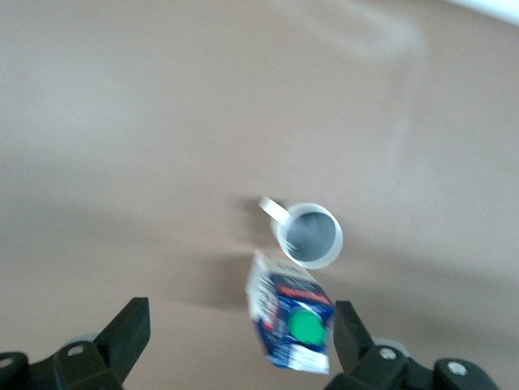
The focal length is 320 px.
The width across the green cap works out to 3.4 cm.
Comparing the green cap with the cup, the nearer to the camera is the green cap.
